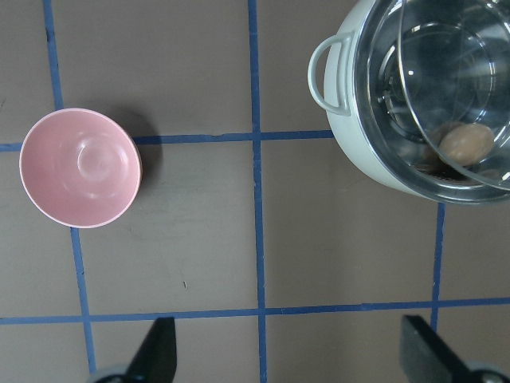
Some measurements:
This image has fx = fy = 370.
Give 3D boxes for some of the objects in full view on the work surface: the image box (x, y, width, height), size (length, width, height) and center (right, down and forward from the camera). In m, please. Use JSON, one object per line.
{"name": "pink bowl", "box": [19, 109, 123, 119], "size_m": [0.132, 0.124, 0.052], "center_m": [-0.201, -0.028, 0.444]}

